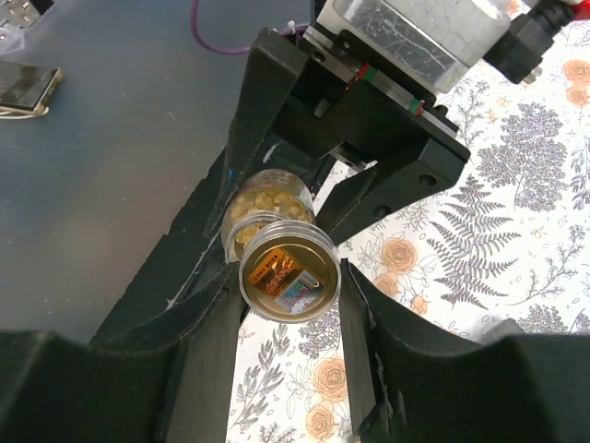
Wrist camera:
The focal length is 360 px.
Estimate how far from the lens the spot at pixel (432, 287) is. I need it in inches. 15.2 in.
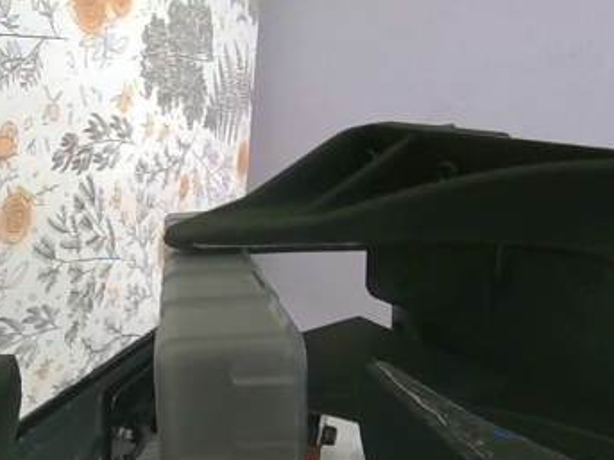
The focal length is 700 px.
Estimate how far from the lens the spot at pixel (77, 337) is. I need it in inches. 16.7 in.
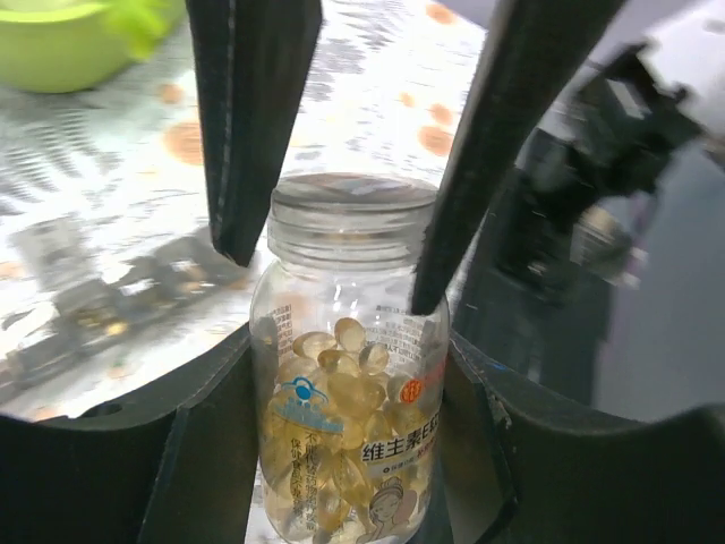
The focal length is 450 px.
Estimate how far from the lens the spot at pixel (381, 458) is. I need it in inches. 4.0 in.
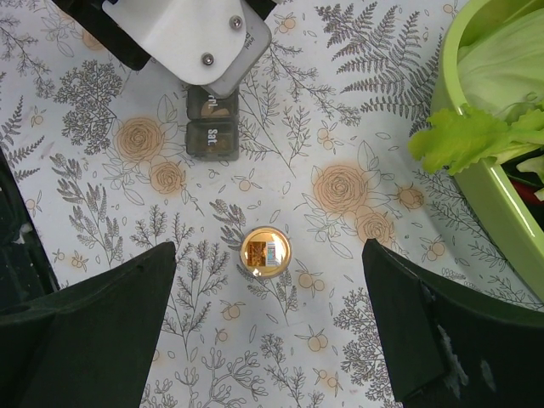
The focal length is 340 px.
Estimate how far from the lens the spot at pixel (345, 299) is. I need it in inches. 10.1 in.
